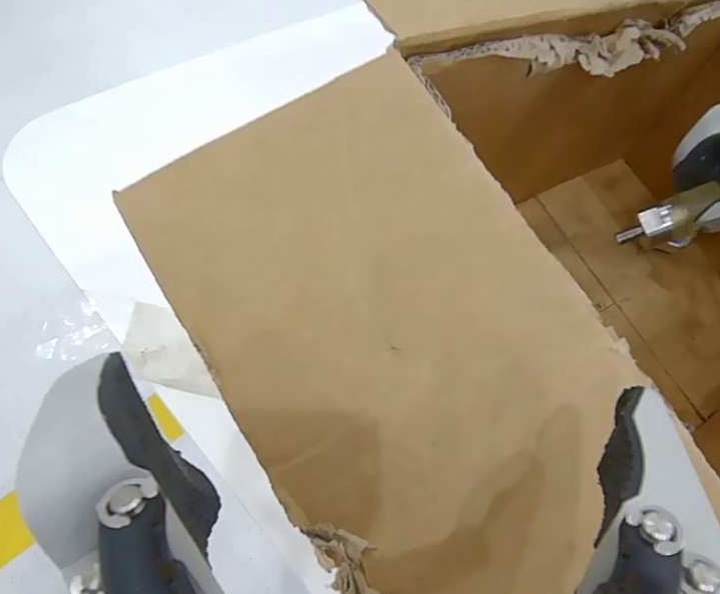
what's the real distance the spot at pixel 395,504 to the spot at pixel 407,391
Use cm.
about 3.4 cm
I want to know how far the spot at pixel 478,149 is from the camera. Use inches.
about 11.1 in
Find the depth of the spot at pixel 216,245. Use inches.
about 6.6 in
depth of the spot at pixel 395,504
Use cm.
about 13.3 cm
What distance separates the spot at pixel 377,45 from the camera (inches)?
about 17.9 in
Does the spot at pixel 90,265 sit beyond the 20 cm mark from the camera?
yes
